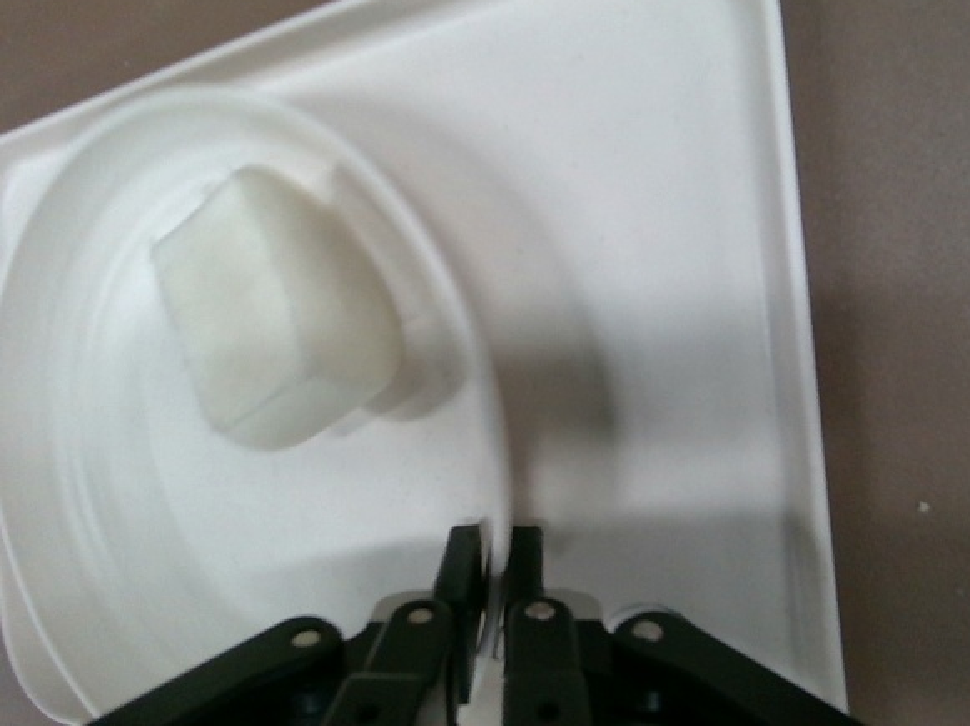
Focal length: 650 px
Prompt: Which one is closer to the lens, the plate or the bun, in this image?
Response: Between the bun and the plate, the nearer to the camera turns out to be the bun.

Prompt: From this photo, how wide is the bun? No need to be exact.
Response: The bun measures 2 inches across.

